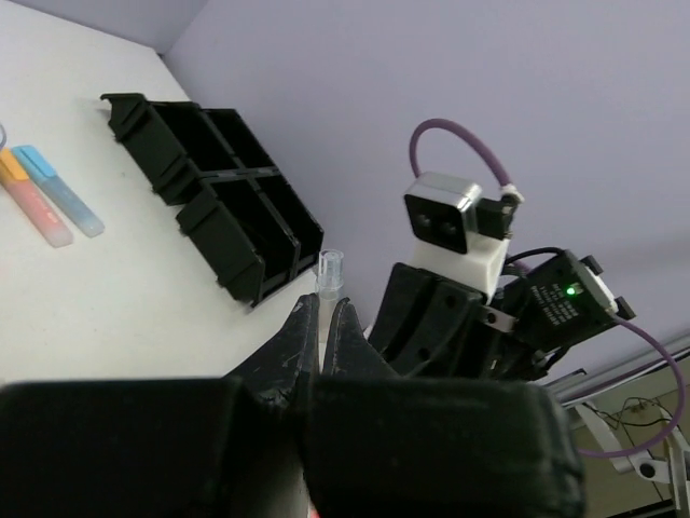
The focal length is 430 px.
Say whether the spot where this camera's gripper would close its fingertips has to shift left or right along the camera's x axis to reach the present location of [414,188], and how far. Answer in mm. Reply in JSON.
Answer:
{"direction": "right", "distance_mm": 47}

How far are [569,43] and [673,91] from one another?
0.552ft

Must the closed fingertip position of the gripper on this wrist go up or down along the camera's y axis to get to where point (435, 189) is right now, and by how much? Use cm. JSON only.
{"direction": "up", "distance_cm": 5.8}

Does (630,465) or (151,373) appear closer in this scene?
(151,373)

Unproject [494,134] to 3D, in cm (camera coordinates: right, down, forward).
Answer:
(25.7, -22.0, 72.4)

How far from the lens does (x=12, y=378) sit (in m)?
0.332

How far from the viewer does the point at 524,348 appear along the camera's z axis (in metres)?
0.326

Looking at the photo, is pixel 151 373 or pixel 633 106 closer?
pixel 151 373

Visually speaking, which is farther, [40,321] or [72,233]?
[72,233]

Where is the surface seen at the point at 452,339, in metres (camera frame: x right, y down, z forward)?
(0.059, 0.042, 0.231)

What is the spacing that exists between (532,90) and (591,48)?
99mm

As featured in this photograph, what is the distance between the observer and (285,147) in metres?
0.843

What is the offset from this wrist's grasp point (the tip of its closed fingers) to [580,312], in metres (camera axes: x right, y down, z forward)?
(0.156, 0.015, 0.119)

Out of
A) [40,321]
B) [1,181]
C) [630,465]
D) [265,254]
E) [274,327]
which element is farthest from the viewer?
[630,465]

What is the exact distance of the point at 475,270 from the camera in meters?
0.248

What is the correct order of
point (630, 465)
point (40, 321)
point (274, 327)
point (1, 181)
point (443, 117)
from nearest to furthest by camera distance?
point (40, 321)
point (1, 181)
point (274, 327)
point (443, 117)
point (630, 465)

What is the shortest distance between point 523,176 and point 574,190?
85 millimetres

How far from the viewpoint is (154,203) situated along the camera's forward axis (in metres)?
0.578

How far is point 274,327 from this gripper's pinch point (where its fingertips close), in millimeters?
502

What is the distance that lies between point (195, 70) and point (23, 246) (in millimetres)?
595

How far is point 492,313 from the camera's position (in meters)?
0.242

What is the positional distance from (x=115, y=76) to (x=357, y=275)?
54.6cm

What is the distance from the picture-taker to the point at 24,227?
41.0 cm

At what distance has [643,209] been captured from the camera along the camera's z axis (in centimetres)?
68.4

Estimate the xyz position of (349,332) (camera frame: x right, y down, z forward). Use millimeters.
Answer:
(1, 18, 108)

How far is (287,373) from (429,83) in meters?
0.751

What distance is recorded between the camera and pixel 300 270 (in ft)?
2.429
